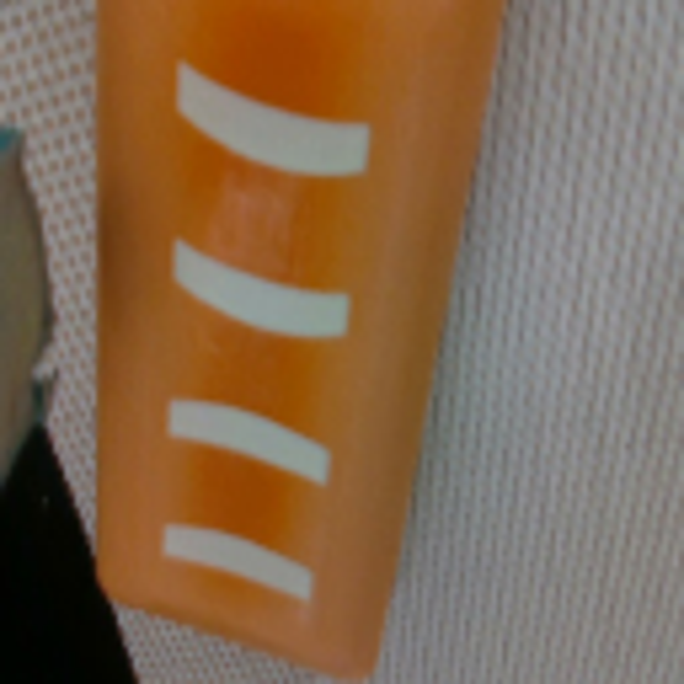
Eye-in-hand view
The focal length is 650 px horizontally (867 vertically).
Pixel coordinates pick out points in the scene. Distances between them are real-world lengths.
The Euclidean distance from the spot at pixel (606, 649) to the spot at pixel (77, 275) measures 14 cm.
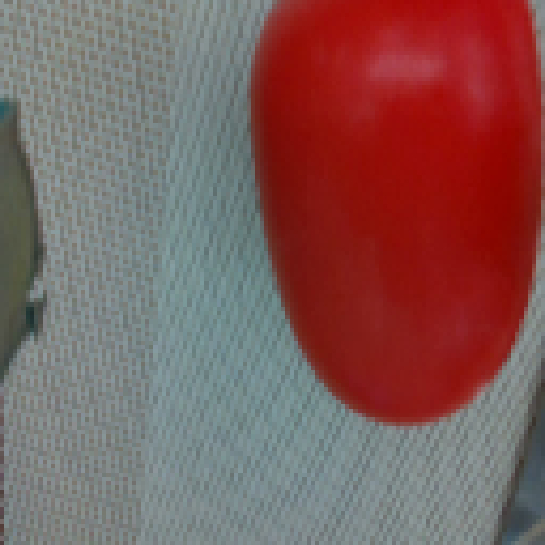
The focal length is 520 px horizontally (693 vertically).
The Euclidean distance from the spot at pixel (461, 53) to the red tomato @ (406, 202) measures 2 cm.
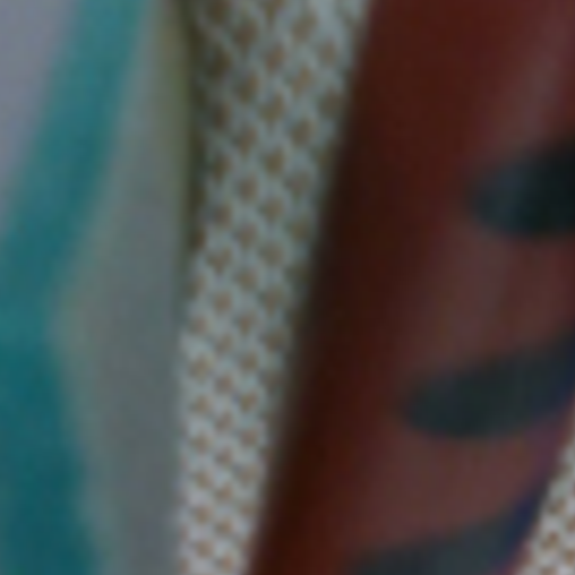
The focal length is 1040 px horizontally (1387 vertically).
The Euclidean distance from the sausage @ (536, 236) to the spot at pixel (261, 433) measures 6 cm.
